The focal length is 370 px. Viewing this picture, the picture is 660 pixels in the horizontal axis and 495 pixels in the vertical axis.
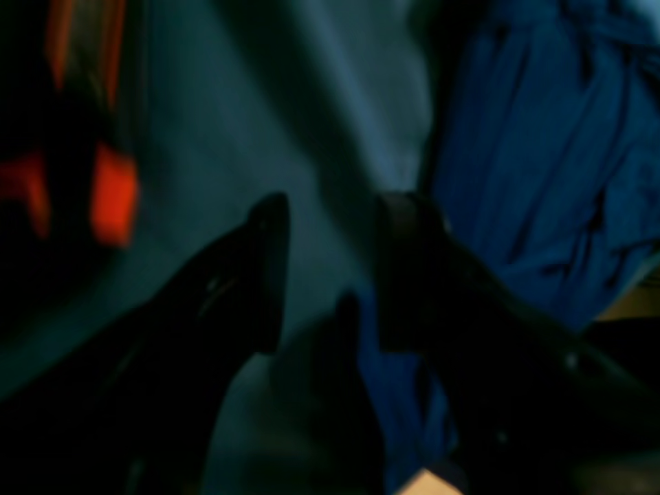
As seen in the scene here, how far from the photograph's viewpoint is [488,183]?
0.253 m

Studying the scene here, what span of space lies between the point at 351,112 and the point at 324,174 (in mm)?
41

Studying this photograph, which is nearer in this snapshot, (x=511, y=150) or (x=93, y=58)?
(x=93, y=58)

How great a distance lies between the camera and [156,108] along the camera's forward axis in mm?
152

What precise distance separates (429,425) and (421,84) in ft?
0.663

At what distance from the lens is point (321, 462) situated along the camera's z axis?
6.70 inches

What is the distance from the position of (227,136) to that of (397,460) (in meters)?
0.179

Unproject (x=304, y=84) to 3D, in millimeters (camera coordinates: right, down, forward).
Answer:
(-12, -82, 189)

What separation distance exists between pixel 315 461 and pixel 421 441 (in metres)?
0.064

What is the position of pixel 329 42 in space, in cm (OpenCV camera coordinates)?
(0.0, -10.9, 19.9)

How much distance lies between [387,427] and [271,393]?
6.7cm

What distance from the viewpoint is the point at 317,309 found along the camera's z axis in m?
0.178

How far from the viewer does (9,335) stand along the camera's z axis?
0.121m

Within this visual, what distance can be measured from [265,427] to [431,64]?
0.757 feet

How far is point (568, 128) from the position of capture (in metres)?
0.316

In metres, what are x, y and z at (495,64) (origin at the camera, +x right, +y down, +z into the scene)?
(0.122, -0.134, 0.271)

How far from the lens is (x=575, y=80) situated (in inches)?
13.16

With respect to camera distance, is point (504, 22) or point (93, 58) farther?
point (504, 22)

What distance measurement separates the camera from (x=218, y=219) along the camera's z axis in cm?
16.0

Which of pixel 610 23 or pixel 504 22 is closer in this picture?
pixel 504 22

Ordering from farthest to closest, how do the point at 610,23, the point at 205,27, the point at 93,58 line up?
1. the point at 610,23
2. the point at 205,27
3. the point at 93,58

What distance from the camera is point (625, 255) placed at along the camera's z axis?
1.123 ft

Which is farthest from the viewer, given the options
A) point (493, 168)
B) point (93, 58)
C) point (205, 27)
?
point (493, 168)
